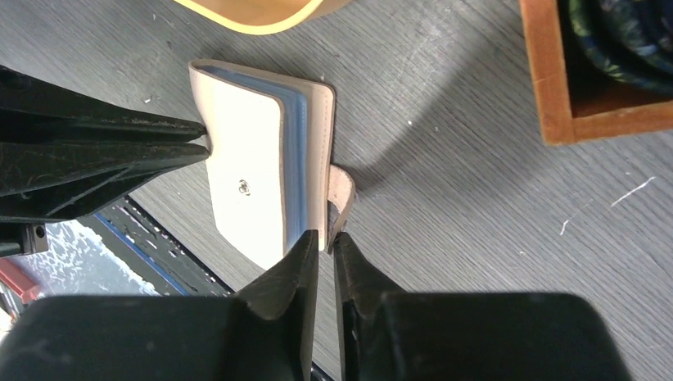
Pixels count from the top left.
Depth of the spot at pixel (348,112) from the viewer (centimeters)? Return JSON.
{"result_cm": 16.5}
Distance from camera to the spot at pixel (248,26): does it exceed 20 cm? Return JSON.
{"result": false}
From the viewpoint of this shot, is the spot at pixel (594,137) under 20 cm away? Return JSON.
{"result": true}
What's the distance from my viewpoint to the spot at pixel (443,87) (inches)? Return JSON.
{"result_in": 5.5}
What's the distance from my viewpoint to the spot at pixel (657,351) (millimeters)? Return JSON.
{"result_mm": 156}
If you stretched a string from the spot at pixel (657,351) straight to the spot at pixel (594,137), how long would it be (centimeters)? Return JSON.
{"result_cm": 13.7}
